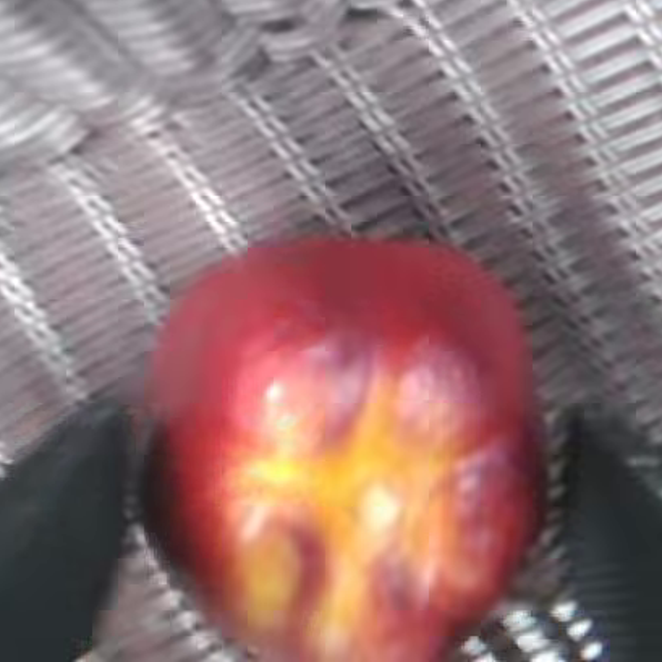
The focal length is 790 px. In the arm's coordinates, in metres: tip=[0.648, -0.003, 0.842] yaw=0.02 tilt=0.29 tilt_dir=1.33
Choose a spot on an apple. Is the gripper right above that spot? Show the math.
Apple: pixel (347, 450)
Spot straight below the gripper: (343, 482)
Gap right in the image ≈ -0.003 m
Gap up in the image ≈ 0.014 m
Image right, in the arm's axes = (cos(yaw), sin(yaw)) = (cos(0.02), sin(0.02)) = (1.000, 0.020)
Image up, in the arm's axes = (-sin(yaw), cos(yaw)) = (-0.020, 1.000)
Move = gap right · image right + gap up · image up = -0.003 · (1.000, 0.020) + 0.014 · (-0.020, 1.000) = (-0.003, 0.014) m
Target = tip + move = (0.648, -0.003) + (-0.003, 0.014) = (0.645, 0.011) m
Distance to move = √((-0.003)² + 0.014²) = 0.014 m
Lined up (within 0.02 m)? 0.014 < 0.02, so yes
